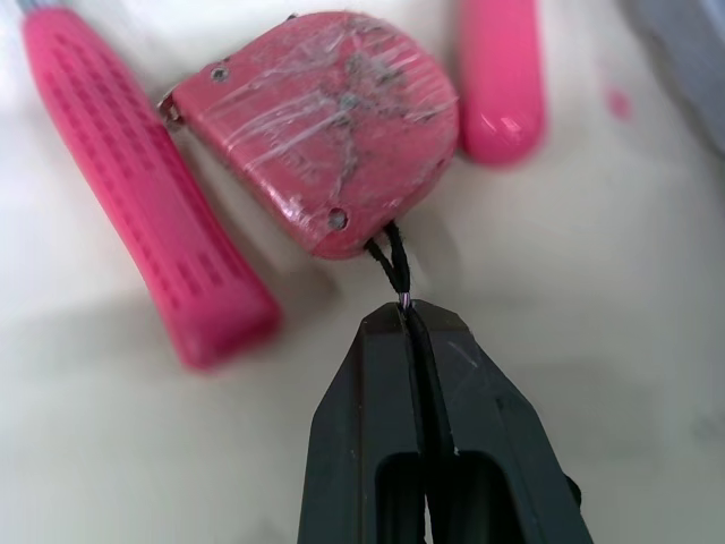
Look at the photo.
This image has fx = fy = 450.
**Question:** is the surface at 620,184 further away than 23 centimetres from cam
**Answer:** no

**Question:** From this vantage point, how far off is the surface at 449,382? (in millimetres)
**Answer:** Approximately 67 millimetres.

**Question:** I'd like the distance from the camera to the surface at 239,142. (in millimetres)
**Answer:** The camera is 93 millimetres from the surface at 239,142.

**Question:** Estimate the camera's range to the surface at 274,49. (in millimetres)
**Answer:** Depth: 102 millimetres.

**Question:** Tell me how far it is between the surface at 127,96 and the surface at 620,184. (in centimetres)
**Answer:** Looks like 12.5 centimetres.

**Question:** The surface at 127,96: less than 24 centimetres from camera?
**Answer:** yes

